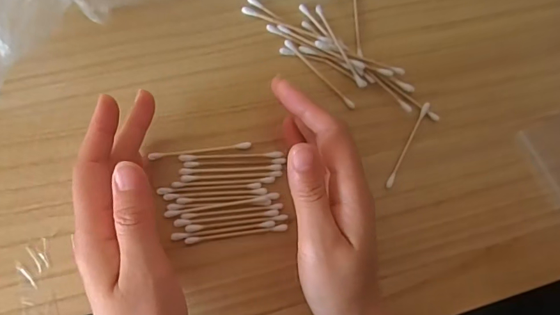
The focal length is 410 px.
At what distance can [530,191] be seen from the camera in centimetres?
32.1

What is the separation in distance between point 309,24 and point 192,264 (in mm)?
196

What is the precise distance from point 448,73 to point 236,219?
8.04 inches

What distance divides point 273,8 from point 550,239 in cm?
28.1

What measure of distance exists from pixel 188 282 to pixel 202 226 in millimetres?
40

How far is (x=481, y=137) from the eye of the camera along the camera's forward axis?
31.9 cm

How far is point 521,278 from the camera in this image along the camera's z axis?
1.026 feet

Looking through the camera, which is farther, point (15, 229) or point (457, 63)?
point (457, 63)

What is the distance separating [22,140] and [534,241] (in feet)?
1.26

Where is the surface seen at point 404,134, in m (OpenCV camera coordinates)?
(0.095, -0.018, 0.308)

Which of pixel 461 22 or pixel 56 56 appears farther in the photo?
pixel 461 22

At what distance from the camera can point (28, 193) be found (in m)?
0.27

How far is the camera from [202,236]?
282mm

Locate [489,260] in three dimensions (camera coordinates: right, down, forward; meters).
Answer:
(0.161, 0.079, 0.311)

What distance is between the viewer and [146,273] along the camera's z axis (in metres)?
0.20

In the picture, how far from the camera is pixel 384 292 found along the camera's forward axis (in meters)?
0.29

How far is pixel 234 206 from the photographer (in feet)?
0.94

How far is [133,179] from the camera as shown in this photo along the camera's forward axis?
20.2 centimetres

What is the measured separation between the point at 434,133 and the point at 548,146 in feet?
0.31

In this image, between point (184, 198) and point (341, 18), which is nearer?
point (184, 198)

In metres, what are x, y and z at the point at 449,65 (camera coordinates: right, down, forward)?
(0.136, -0.074, 0.327)
